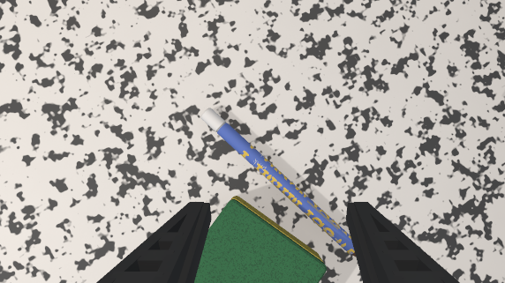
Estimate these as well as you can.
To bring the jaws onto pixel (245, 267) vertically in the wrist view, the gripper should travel 0.085 metres down.
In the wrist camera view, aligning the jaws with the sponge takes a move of 0.013 metres to the left and 0.082 metres down.
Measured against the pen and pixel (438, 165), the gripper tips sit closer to the pen.
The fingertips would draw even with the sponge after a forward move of 0.060 metres.
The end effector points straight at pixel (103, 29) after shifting 0.109 metres to the left and 0.023 metres up.
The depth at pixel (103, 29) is 0.207 metres.
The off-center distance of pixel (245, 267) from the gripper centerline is 0.018 metres to the left.
